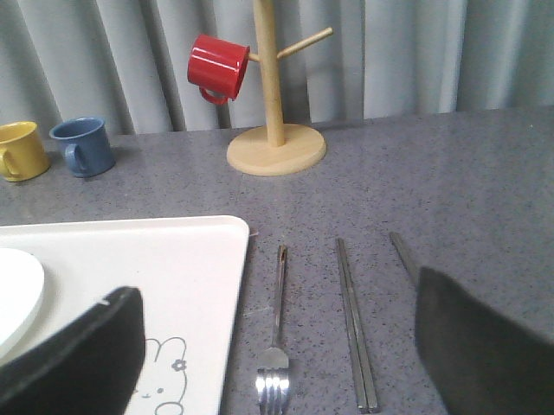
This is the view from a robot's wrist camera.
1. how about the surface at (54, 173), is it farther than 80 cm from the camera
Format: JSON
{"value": false}
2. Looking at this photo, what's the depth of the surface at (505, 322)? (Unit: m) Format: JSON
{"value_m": 0.088}
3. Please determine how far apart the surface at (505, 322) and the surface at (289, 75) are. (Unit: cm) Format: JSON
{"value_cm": 65.3}
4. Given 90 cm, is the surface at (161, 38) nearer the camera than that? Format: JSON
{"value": true}
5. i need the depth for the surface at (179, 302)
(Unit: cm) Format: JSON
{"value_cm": 40.0}
